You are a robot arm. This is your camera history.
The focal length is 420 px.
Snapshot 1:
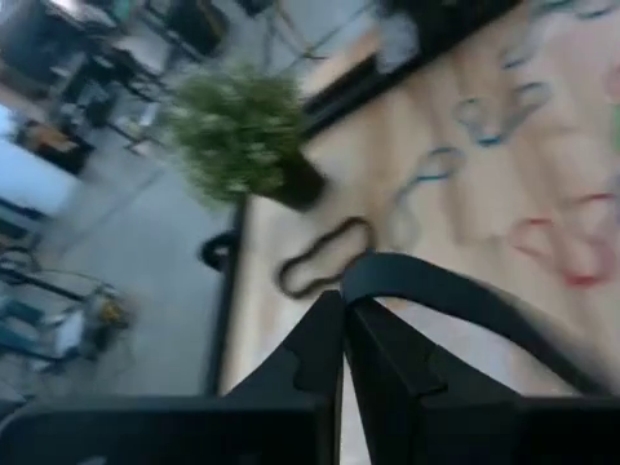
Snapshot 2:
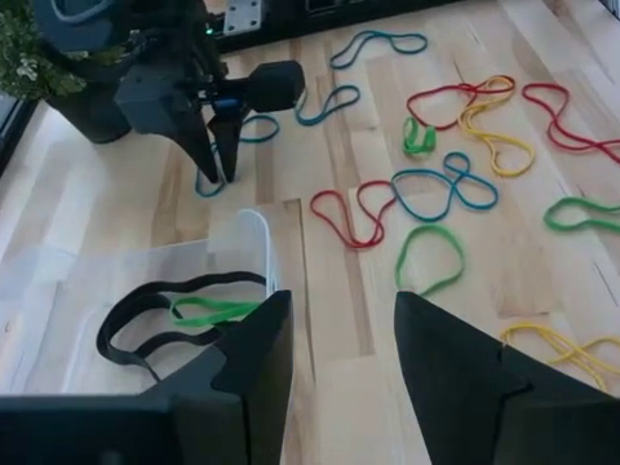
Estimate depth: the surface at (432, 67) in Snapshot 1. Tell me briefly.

Looks like 0.52 metres.

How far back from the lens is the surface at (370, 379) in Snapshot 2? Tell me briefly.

The camera is 0.28 metres from the surface at (370, 379) in Snapshot 2.

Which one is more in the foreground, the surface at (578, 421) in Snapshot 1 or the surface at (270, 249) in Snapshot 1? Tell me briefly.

That would be the surface at (578, 421) in Snapshot 1.

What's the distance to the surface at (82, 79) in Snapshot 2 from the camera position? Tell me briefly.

Roughly 0.37 metres from the viewpoint.

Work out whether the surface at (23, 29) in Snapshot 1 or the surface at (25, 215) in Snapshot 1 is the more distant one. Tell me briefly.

The surface at (25, 215) in Snapshot 1 is the more distant one.

